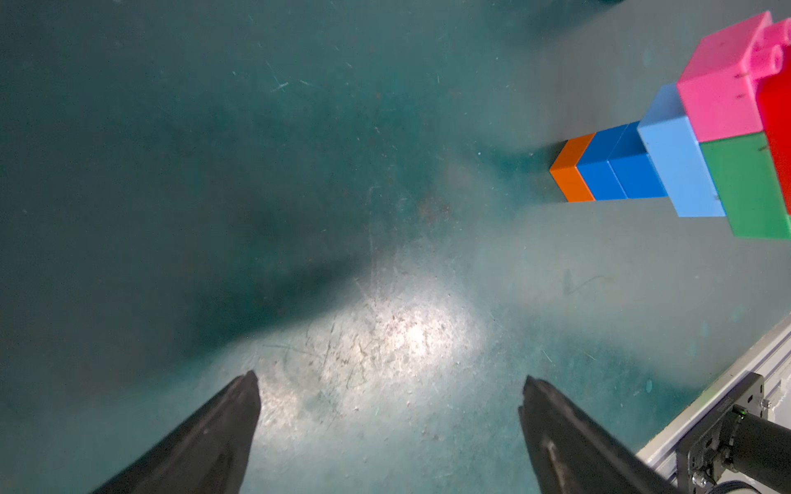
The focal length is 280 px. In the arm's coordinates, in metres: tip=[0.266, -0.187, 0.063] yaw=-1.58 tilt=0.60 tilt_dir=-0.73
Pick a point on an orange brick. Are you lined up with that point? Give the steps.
Orange brick: pixel (564, 172)
Spot straight below the gripper: (350, 341)
Error right in the image: about 0.143 m
Error up in the image: about 0.089 m
Image right, in the arm's axes = (cos(yaw), sin(yaw)) = (cos(-1.58), sin(-1.58)) = (-0.009, -1.000)
Image up, in the arm's axes = (-sin(yaw), cos(yaw)) = (1.000, -0.009)
Move = error right * image right + error up * image up = 0.143 * (-0.009, -1.000) + 0.089 * (1.000, -0.009) = (0.088, -0.144) m
Target = tip + move = (0.266, -0.187) + (0.088, -0.144) = (0.354, -0.331) m
Length of the move = sqrt(0.088^2 + (-0.144)^2) = 0.169 m
Lined up (within 0.02 m)? 0.169 >= 0.02, so no
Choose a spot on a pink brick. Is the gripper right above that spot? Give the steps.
Pink brick: pixel (718, 78)
Spot straight below the gripper: (350, 341)
Error right in the image: about 0.122 m
Error up in the image: about 0.108 m
Image right, in the arm's axes = (cos(yaw), sin(yaw)) = (cos(-1.58), sin(-1.58)) = (-0.009, -1.000)
Image up, in the arm's axes = (-sin(yaw), cos(yaw)) = (1.000, -0.009)
Move = error right * image right + error up * image up = 0.122 * (-0.009, -1.000) + 0.108 * (1.000, -0.009) = (0.107, -0.123) m
Target = tip + move = (0.266, -0.187) + (0.107, -0.123) = (0.373, -0.310) m
Length of the move = sqrt(0.107^2 + (-0.123)^2) = 0.163 m
Lined up (within 0.02 m)? 0.163 >= 0.02, so no
